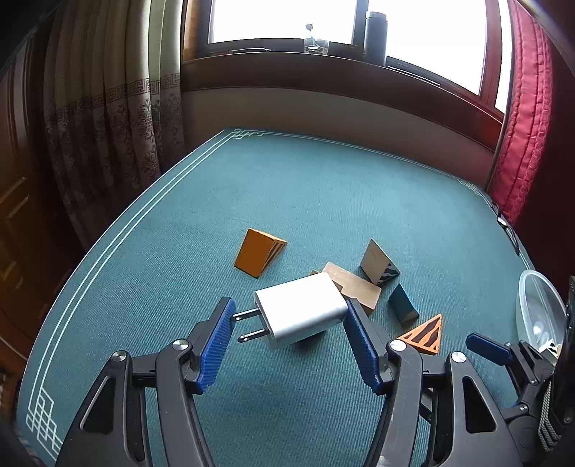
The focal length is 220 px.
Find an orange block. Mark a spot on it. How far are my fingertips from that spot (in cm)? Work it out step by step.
Where the fingertips would meet: pixel (287, 300), depth ≈ 13.1 cm
Orange block: pixel (260, 247), depth ≈ 21.1 cm
Forward = object depth - fingertip depth = 21.1 - 13.1 = 8.0 cm
Right of the fingertips ≈ -2.6 cm
Down from the fingertips ≈ -3.1 cm
Distance = sqrt(forward^2 + right^2 + down^2) = sqrt(8.0^2 + (-2.6)^2 + (-3.1)^2) = 9.0 cm
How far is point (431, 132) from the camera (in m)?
0.482
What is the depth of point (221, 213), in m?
0.276
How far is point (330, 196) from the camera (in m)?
0.326
